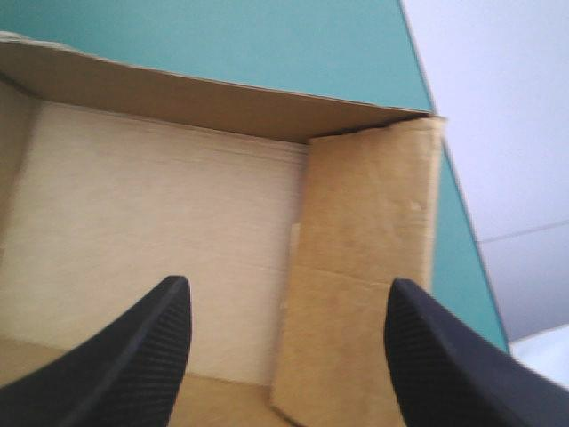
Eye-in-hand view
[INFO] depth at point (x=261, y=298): 313 millimeters
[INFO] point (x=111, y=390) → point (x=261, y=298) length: 246 millimeters
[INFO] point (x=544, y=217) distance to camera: 473 millimeters
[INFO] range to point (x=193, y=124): 324 millimeters
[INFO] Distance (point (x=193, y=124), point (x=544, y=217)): 384 millimeters
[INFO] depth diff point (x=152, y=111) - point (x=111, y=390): 237 millimeters
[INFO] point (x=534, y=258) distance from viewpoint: 503 millimeters
